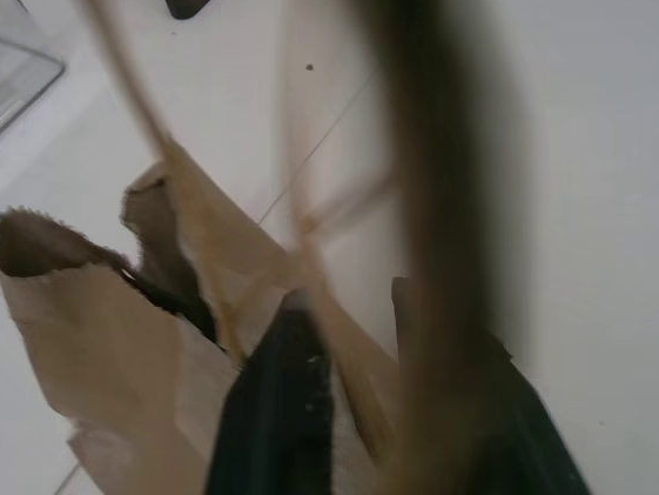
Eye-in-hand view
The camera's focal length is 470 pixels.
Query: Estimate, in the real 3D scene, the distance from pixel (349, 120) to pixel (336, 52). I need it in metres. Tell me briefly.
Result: It's about 0.063 m.
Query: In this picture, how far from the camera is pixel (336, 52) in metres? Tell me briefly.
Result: 0.315 m or so.
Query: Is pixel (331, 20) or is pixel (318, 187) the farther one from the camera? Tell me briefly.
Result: Pixel (331, 20) lies farther out.
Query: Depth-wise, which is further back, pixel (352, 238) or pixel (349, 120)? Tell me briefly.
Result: That's pixel (349, 120).
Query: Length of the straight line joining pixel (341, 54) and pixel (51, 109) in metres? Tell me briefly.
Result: approx 0.208 m
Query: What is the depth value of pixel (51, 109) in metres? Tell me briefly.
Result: About 0.322 m.
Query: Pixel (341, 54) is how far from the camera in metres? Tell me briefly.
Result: I'd say 0.313 m.
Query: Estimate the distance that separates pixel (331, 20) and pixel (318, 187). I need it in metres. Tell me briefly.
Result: approx 0.146 m
